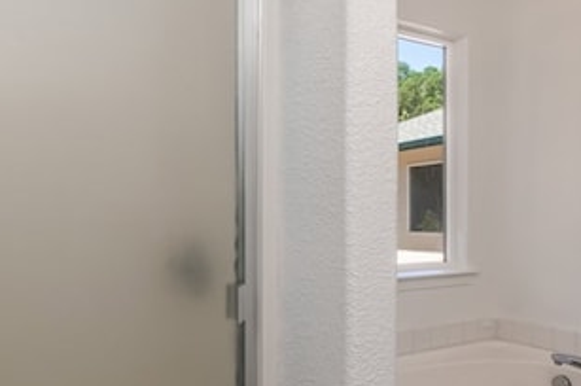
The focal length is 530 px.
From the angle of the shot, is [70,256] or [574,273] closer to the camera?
[70,256]

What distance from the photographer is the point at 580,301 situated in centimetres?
224

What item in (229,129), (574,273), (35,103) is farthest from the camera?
(574,273)

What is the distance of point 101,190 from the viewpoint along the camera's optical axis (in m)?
0.95

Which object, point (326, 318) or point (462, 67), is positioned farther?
point (462, 67)

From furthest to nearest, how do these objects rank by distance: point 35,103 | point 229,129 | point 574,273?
point 574,273 > point 229,129 > point 35,103

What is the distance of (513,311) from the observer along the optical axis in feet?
8.31

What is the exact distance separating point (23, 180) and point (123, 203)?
163 mm

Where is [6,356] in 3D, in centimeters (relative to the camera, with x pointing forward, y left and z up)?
(89, 47, -27)

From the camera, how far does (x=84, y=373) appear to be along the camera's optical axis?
0.94m

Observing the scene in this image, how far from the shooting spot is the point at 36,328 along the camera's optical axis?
0.91m

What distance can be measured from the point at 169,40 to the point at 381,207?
1.66ft

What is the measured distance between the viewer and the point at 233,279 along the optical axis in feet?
3.51

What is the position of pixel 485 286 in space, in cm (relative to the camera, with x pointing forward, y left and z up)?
(259, -99, -48)

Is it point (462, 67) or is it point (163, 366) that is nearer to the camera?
point (163, 366)

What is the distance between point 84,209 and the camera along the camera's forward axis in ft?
3.08

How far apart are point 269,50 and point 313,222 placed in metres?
0.38

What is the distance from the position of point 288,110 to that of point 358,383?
0.53 metres

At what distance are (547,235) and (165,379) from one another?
2.00m

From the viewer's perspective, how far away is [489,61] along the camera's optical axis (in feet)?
8.66

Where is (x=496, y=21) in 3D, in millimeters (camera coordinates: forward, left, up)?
(2651, -1046, 859)

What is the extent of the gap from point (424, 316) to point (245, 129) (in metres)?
1.66

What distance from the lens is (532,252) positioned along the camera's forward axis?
2455 mm
